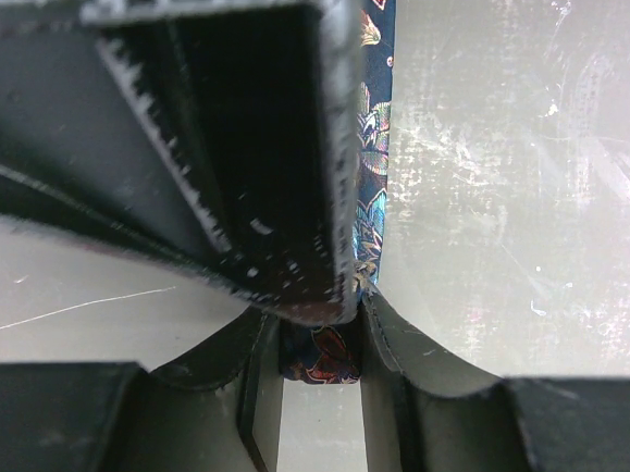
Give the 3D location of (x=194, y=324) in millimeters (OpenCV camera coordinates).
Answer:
(-45, 33, 158)

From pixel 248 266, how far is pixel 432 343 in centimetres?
4.2

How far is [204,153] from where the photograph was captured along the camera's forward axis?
59 mm

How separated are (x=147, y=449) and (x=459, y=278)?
0.131 metres

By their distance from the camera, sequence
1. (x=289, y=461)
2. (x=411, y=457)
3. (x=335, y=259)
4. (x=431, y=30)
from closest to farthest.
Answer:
(x=411, y=457)
(x=335, y=259)
(x=431, y=30)
(x=289, y=461)

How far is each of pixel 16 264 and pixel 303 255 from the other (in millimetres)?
127

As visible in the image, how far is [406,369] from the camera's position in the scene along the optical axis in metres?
0.074

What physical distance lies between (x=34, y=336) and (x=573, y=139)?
205mm

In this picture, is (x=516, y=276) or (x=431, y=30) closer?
(x=431, y=30)

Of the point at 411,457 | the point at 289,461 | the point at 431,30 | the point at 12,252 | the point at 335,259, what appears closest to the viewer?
the point at 411,457

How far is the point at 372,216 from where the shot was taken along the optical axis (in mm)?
143

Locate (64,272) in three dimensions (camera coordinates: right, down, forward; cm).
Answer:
(-9.0, 1.3, 15.3)

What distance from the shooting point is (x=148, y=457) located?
41 mm

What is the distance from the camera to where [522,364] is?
0.161 meters

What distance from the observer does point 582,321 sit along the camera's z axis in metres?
0.156

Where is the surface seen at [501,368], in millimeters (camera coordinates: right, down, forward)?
(71, 51, 162)

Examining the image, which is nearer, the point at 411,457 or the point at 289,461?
the point at 411,457

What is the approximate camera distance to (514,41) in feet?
0.429

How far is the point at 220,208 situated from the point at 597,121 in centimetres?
13.2

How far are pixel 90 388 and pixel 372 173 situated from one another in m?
0.115

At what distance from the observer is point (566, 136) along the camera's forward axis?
0.454 ft

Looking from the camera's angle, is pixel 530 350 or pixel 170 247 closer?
pixel 170 247

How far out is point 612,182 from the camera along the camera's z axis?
14.2cm
